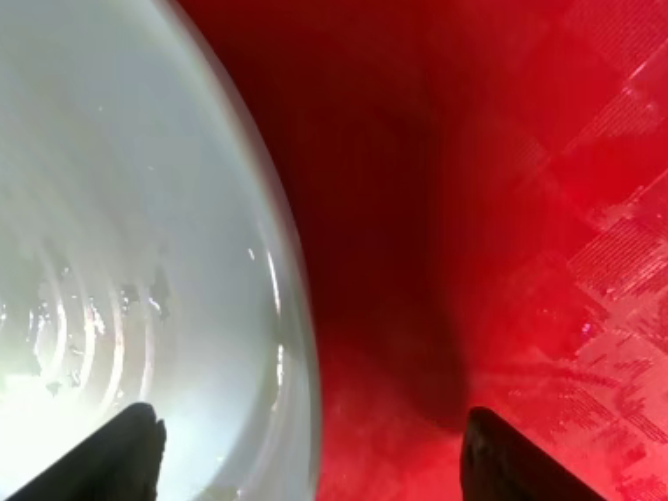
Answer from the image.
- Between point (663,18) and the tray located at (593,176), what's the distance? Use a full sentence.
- The Euclidean distance from point (663,18) to the tray located at (593,176) measures 2.2 cm.
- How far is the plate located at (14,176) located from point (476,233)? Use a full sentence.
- Taking depth into account, the plate located at (14,176) and point (476,233) are 8.7 cm apart.
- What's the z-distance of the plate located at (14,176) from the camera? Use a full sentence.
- The camera's distance to the plate located at (14,176) comes out to 10.8 cm.
